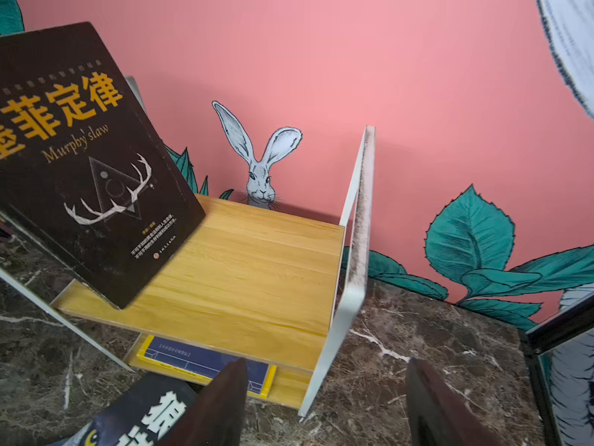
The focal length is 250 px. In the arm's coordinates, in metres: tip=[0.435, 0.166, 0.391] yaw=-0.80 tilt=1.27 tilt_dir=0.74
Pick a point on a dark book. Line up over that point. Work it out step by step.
Dark book: pixel (76, 174)
Where the gripper would land: below the picture
Gap right in the picture ≈ -0.211 m
Gap up in the picture ≈ 0.159 m
Picture right, in the arm's axes = (cos(yaw), sin(yaw)) = (cos(-0.80), sin(-0.80)) = (0.697, -0.717)
Picture up, in the arm's axes = (-sin(yaw), cos(yaw)) = (0.717, 0.697)
Move = gap right × picture right + gap up × picture up = -0.211 × (0.697, -0.717) + 0.159 × (0.717, 0.697) = (-0.033, 0.262) m
New position = tip + move = (0.435, 0.166) + (-0.033, 0.262) = (0.402, 0.428) m
Distance to move = √((-0.033)² + 0.262²) = 0.264 m
Lined up already (within 0.02 m)? 0.264 ≥ 0.02, so no
